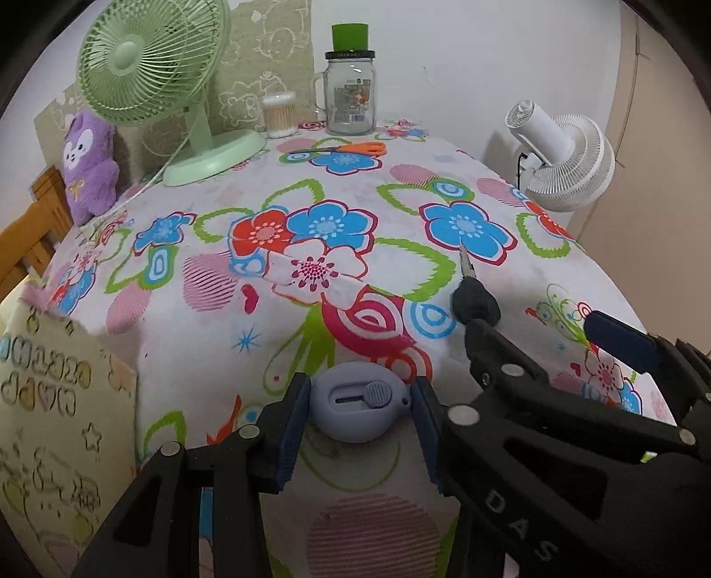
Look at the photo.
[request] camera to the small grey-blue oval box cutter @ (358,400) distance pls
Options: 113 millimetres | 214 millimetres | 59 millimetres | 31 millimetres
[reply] 113 millimetres
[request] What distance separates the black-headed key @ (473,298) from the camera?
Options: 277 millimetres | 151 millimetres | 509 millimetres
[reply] 151 millimetres
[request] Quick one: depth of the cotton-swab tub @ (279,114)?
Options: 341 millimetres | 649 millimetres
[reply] 341 millimetres
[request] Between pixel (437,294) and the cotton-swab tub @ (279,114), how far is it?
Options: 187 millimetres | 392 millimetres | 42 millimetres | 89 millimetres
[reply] 392 millimetres
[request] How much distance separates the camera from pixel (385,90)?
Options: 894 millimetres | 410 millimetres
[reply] 410 millimetres
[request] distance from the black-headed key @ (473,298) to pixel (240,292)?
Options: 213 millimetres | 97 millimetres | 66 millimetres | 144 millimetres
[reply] 144 millimetres
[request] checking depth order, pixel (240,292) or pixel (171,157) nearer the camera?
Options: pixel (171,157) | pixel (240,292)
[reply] pixel (240,292)
